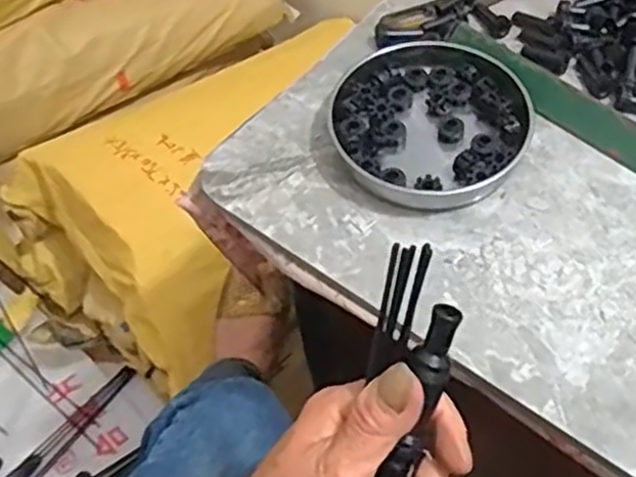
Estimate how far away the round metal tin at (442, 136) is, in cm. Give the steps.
Endpoints: (328, 126), (532, 126)
Actual size ≈ 14.5 cm
Size in pixels = 532 − 328 = 204 px
Focal length ≈ 720 px
Distance = focal length × actual size ÷ size in pixels = 720 × 14.5 ÷ 204 = 51.2 cm
